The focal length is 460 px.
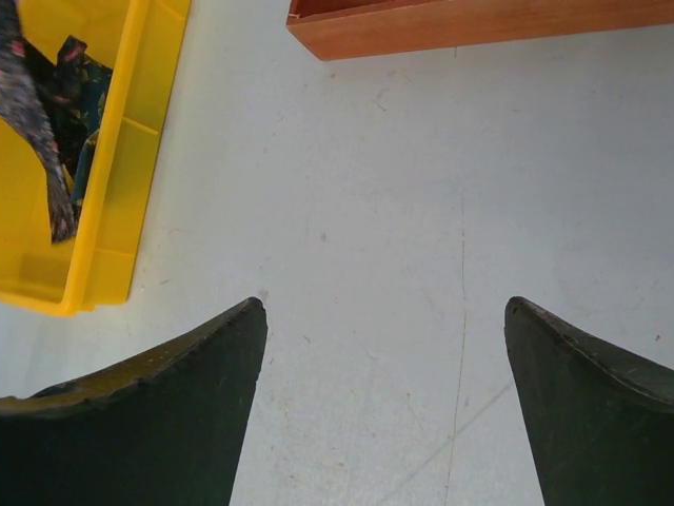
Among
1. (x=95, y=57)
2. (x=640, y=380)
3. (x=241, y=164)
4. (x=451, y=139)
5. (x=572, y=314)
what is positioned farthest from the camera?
(x=95, y=57)

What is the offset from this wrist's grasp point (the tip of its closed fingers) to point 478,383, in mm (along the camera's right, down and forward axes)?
(70, 61, 117)

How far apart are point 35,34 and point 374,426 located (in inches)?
24.17

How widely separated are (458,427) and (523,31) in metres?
0.254

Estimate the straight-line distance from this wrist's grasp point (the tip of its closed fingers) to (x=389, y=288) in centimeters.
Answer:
16.3

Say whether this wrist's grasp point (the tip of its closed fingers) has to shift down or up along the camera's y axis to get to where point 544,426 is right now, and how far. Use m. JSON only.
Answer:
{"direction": "down", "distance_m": 0.025}

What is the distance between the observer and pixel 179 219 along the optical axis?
44.5 cm

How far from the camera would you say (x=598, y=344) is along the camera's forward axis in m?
0.096

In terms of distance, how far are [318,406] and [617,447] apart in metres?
0.271

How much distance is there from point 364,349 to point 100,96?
38.7 centimetres

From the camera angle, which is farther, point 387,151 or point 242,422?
point 387,151

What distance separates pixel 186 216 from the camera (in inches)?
17.29

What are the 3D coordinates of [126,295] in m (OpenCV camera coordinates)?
(-0.201, 0.041, 0.459)

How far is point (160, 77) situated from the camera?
47.0 cm

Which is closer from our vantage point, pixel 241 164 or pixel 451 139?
pixel 451 139

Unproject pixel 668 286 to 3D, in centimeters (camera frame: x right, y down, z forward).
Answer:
(17.4, 1.7, 22.0)

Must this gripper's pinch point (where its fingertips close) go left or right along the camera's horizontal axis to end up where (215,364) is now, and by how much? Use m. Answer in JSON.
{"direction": "left", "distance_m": 0.044}

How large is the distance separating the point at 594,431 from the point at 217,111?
1.414 ft

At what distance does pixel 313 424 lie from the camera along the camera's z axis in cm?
32.5

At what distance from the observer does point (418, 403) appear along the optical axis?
0.934ft

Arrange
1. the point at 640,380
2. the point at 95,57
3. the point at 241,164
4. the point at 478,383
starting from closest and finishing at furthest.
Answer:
the point at 640,380, the point at 478,383, the point at 241,164, the point at 95,57

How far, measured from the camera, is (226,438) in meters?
0.117

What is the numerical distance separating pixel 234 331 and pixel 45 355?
50.6 centimetres

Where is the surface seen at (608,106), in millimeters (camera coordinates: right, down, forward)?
(161, -87, 252)

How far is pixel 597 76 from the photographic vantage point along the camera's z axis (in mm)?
258

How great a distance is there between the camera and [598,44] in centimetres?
26.1

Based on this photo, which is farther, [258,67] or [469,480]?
[258,67]
